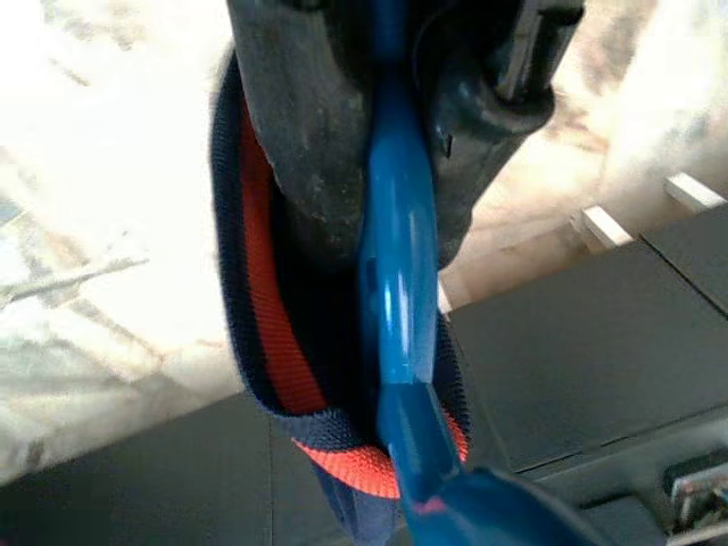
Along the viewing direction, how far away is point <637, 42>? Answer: The depth is 82cm.
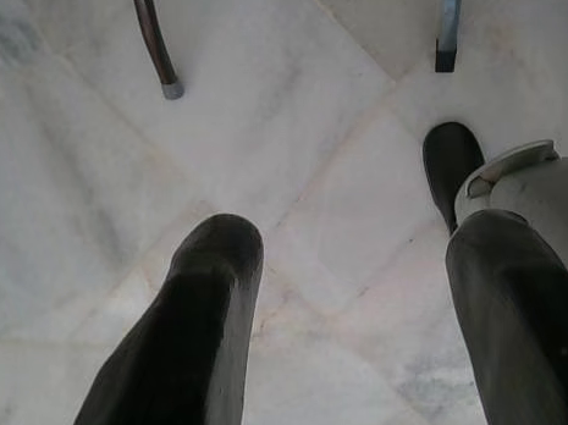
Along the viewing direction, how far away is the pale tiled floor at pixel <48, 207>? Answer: The depth is 72cm.
